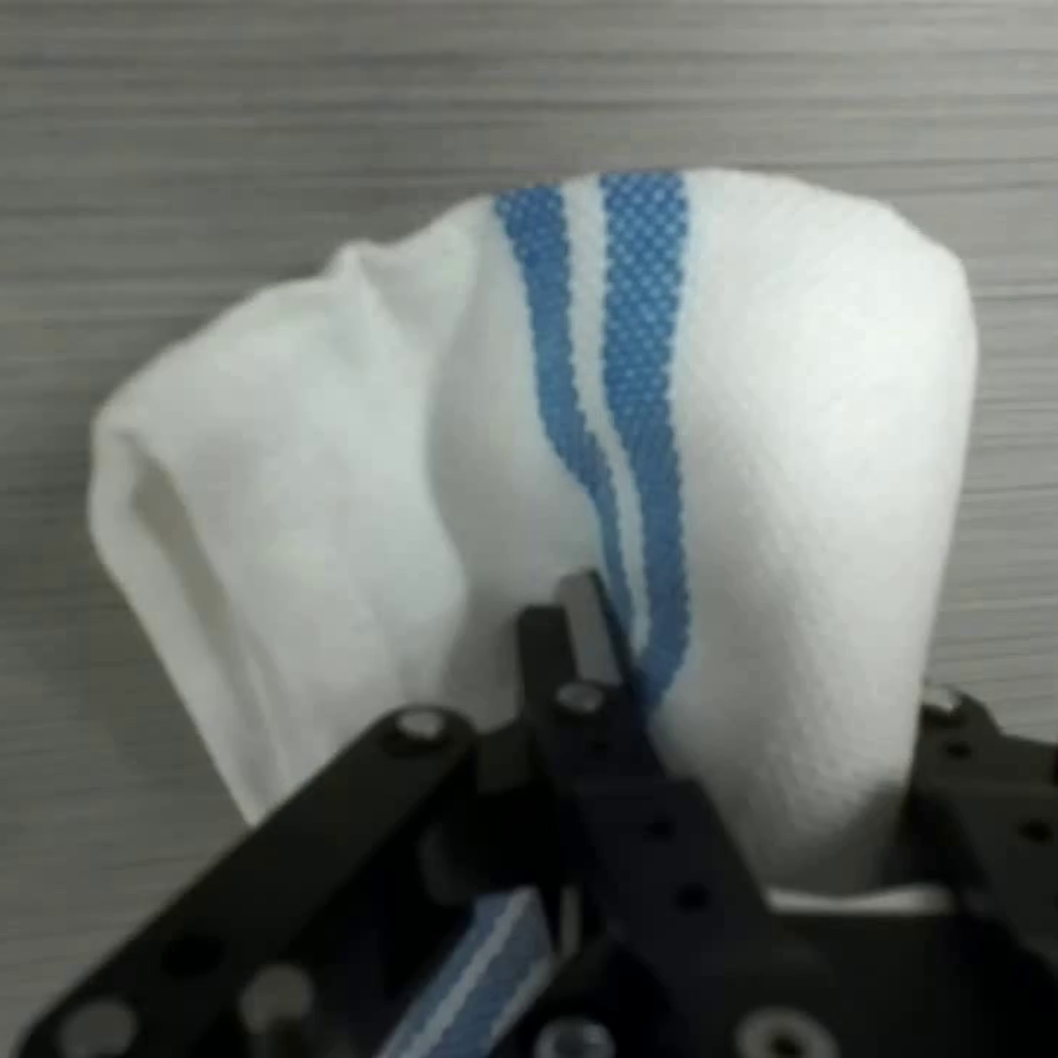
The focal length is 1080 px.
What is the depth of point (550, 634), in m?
0.148
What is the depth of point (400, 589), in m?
0.151
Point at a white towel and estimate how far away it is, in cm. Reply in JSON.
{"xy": [629, 379], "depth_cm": 12.3}
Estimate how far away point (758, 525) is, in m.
0.115
